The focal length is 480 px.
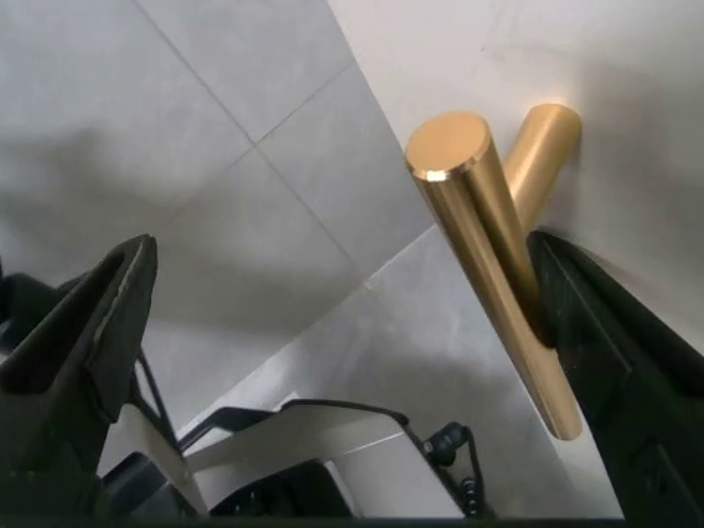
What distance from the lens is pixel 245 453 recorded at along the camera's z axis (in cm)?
68.1

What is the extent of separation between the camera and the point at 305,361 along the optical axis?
1.01 m

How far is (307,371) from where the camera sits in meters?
1.00

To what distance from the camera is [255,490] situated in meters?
0.65

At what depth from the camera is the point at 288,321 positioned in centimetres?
97.4

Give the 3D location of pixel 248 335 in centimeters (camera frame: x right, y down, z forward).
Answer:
(-20.7, 14.2, 95.2)

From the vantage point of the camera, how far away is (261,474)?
2.162ft

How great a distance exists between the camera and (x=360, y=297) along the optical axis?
3.282 ft

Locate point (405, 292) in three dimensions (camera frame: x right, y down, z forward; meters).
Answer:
(0.103, 0.057, 0.978)

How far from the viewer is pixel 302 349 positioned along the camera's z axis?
1018 millimetres

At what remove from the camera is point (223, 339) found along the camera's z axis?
3.049ft
